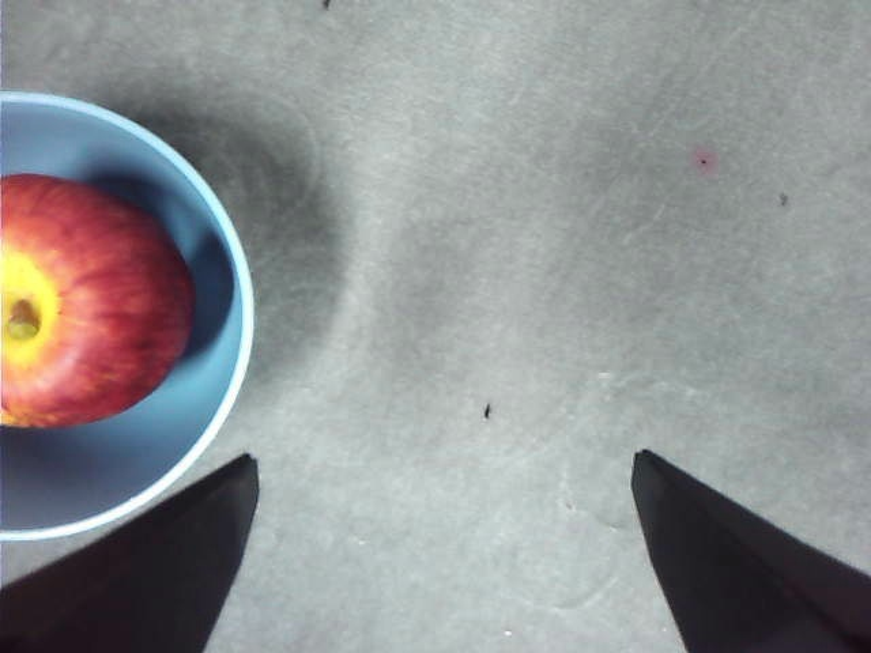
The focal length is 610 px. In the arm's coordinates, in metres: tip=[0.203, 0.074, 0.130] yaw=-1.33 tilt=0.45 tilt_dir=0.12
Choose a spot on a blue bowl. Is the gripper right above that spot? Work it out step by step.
Blue bowl: at (74, 479)
Spot straight below the gripper: (428, 424)
Gap right in the picture ≈ -0.111 m
Gap up in the picture ≈ -0.015 m
Picture right, in the arm's axes = (cos(yaw), sin(yaw)) = (cos(-1.33), sin(-1.33)) = (0.238, -0.971)
Picture up, in the arm's axes = (-sin(yaw), cos(yaw)) = (0.971, 0.238)
Move = gap right × picture right + gap up × picture up = -0.111 × (0.238, -0.971) + (-0.015) × (0.971, 0.238) = (-0.041, 0.104) m
Target = tip + move = (0.203, 0.074) + (-0.041, 0.104) = (0.162, 0.178) m
Length of the move = √((-0.041)² + 0.104²) = 0.112 m
Lined up (within 0.02 m)? 0.112 ≥ 0.02, so no
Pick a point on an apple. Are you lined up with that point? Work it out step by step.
Apple: at (98, 285)
Spot straight below the gripper: (428, 424)
Gap right in the picture ≈ -0.090 m
Gap up in the picture ≈ 0.042 m
Picture right, in the arm's axes = (cos(yaw), sin(yaw)) = (cos(-1.33), sin(-1.33)) = (0.238, -0.971)
Picture up, in the arm's axes = (-sin(yaw), cos(yaw)) = (0.971, 0.238)
Move = gap right × picture right + gap up × picture up = -0.090 × (0.238, -0.971) + 0.042 × (0.971, 0.238) = (0.019, 0.097) m
Target = tip + move = (0.203, 0.074) + (0.019, 0.097) = (0.222, 0.171) m
Length of the move = √(0.019² + 0.097²) = 0.099 m
Lined up (within 0.02 m)? 0.099 ≥ 0.02, so no
